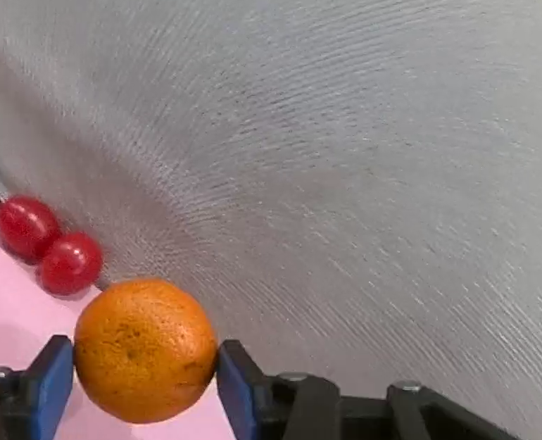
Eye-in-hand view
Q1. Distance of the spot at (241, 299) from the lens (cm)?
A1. ~20.1cm

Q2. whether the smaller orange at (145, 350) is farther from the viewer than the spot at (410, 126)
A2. no

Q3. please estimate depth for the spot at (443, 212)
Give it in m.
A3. ~0.164m

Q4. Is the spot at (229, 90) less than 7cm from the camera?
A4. no

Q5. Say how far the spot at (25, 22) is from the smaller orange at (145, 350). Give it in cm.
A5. ~15.3cm

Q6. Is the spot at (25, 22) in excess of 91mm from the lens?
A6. yes

